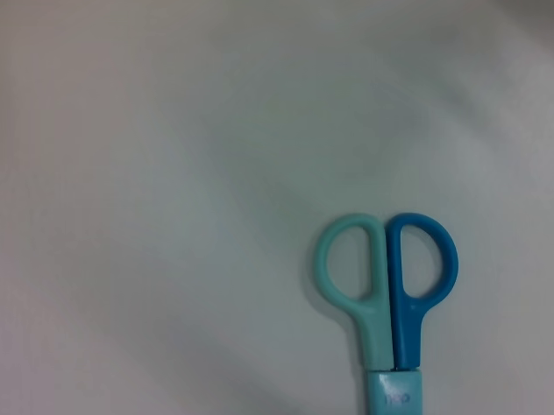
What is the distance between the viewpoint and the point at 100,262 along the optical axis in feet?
0.60

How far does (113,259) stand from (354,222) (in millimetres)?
86

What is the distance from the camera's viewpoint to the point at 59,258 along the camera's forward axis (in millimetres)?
180

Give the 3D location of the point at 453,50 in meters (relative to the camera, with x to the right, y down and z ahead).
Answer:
(0.069, -0.062, 0.213)

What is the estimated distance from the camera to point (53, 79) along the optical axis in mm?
188

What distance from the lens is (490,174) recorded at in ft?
0.68

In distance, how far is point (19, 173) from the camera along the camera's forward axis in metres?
0.18

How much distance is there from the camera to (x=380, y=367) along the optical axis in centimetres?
18.7

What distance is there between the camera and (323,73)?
0.20m

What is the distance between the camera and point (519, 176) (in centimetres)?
21.0

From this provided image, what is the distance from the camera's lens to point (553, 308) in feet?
0.67

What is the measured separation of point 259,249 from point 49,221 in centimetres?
7.2

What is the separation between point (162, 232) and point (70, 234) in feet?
0.10

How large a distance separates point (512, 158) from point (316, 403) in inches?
4.69

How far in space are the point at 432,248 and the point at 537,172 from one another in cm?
5.3

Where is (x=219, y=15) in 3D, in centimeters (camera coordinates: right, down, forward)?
(-2.1, -7.1, 19.9)

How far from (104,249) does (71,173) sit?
0.095 ft

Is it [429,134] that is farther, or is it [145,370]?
[429,134]

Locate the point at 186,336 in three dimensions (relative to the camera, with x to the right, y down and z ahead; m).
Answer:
(-0.031, 0.044, 0.183)
